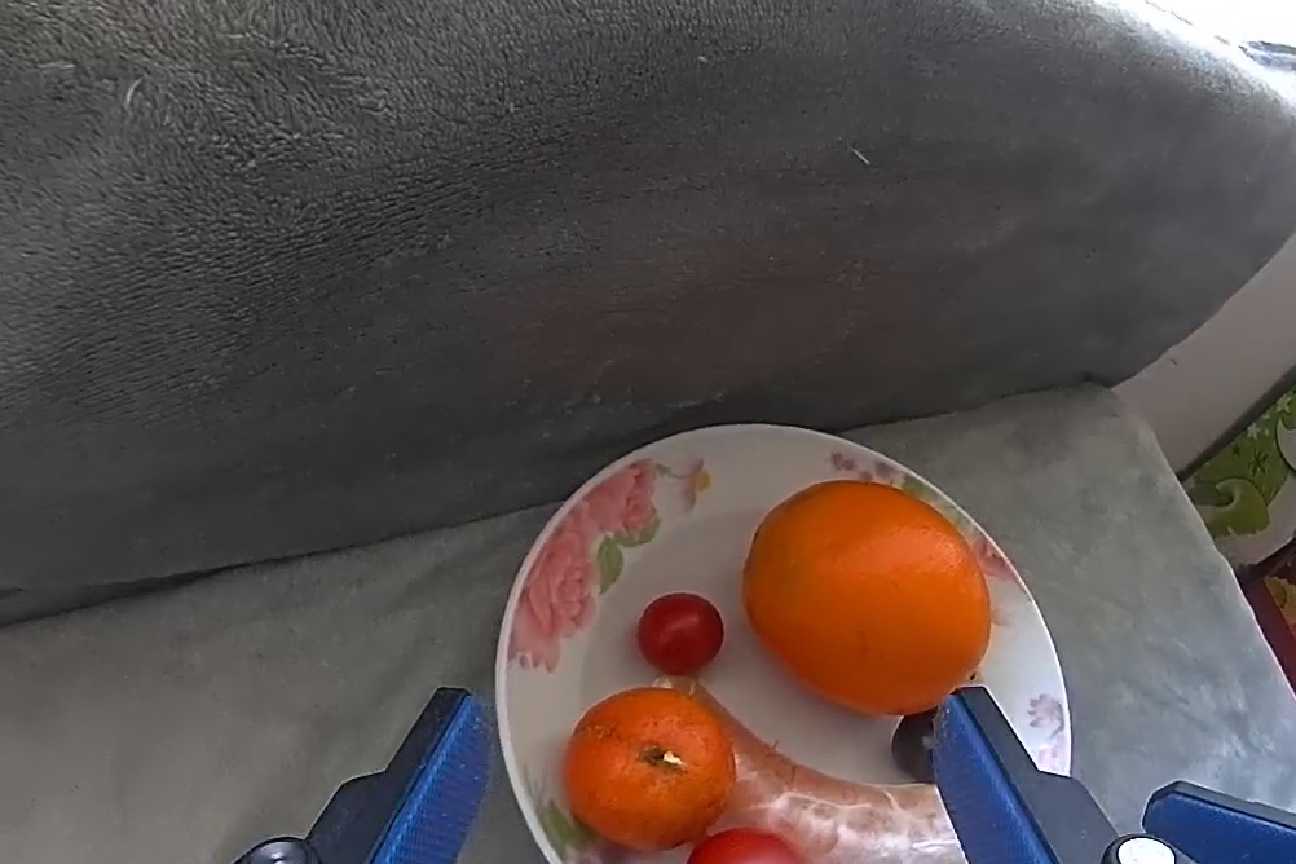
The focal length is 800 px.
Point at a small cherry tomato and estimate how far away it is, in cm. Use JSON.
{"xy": [679, 634], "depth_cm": 22.5}
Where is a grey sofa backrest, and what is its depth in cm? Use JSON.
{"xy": [285, 195], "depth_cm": 11.4}
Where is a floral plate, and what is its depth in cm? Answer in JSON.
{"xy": [658, 523], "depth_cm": 24.5}
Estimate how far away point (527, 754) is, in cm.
18.8
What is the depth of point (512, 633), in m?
0.202
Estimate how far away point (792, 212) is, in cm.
18.9
